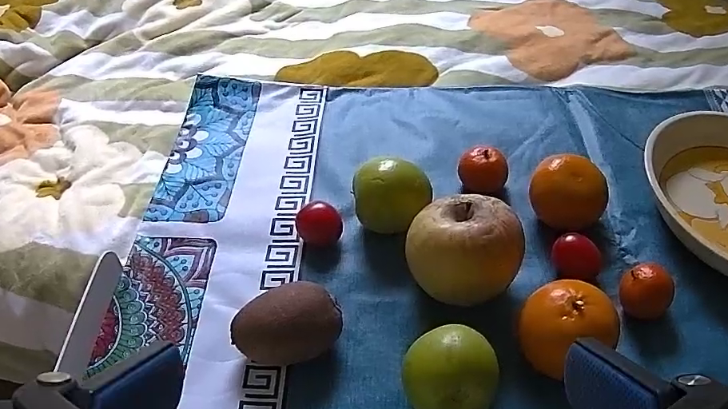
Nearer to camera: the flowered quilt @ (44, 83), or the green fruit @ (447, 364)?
the green fruit
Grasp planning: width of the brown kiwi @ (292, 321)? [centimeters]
4.5 centimeters
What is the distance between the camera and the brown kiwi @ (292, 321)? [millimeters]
336 millimeters
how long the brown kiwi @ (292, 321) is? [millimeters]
66 millimeters
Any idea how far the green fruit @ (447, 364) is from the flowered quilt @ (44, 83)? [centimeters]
98.8 centimeters
